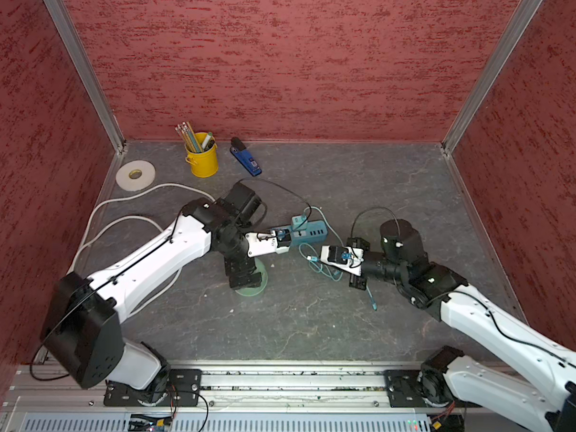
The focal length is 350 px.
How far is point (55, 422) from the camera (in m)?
0.717
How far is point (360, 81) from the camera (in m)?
1.059
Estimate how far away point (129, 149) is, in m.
1.223
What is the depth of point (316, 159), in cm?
119.1
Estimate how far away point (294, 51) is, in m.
0.984
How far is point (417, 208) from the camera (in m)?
1.068
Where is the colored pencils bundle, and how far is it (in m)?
(184, 129), 1.023 m
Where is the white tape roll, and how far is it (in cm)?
(132, 175), 113.1 cm
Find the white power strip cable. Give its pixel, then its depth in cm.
(84, 247), 99.5 cm
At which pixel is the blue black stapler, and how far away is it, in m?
(237, 148), 1.176 m
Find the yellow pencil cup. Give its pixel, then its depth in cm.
(204, 163), 107.7 cm
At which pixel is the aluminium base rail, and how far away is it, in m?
(213, 415), 0.728 m
